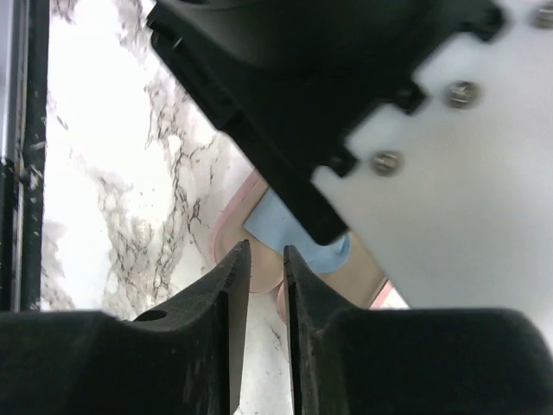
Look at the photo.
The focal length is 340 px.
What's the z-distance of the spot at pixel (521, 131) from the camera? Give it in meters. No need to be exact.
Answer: 0.07 meters, roughly.
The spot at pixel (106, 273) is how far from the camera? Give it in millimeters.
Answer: The spot at pixel (106, 273) sits about 218 millimeters away.
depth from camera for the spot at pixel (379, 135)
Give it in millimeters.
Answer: It's roughly 76 millimeters from the lens.
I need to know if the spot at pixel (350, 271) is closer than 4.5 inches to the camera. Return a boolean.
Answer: false
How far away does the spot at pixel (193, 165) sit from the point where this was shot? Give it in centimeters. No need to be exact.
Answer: That's 24 centimeters.
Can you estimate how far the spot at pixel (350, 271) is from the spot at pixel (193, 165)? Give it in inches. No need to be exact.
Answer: My estimate is 5 inches.
